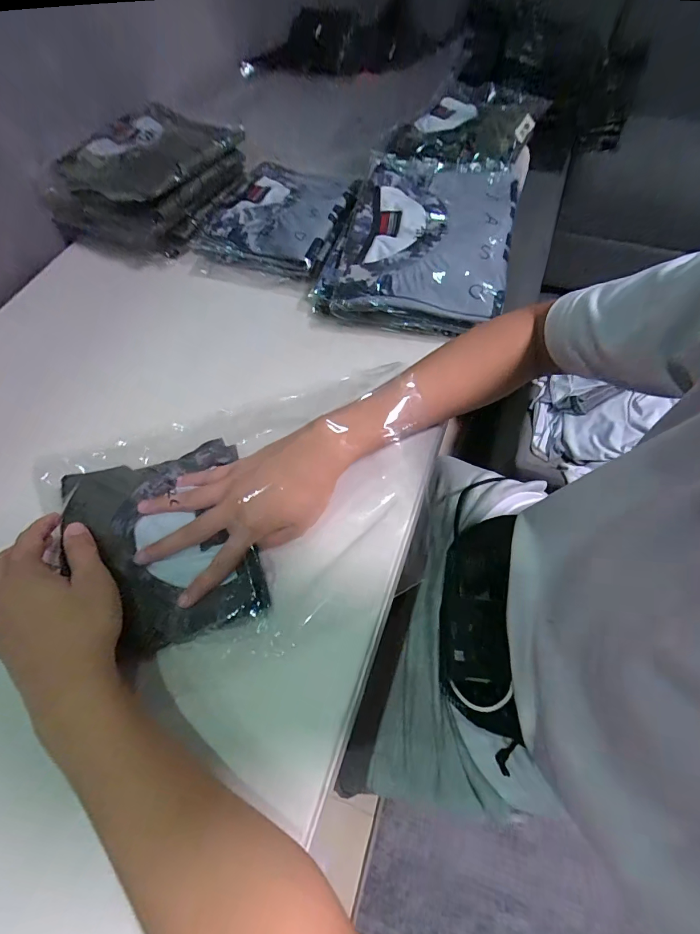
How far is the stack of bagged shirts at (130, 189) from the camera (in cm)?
54.7
